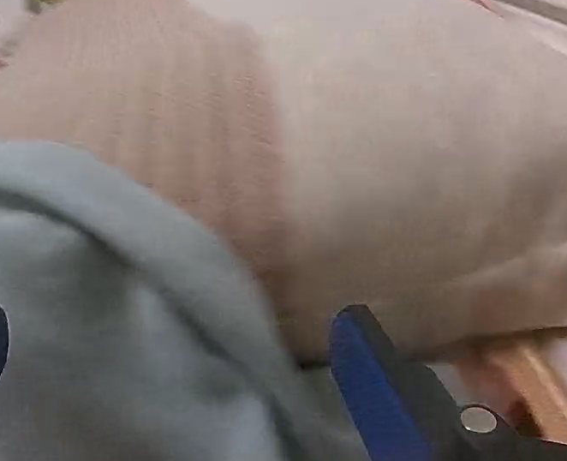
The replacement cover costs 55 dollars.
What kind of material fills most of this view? Soft fabric
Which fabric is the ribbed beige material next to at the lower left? The grey-green fabric
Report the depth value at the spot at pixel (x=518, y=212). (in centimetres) 16.3 cm
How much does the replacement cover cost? 55 dollars
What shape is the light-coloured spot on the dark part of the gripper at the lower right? It is round, like a small disc.
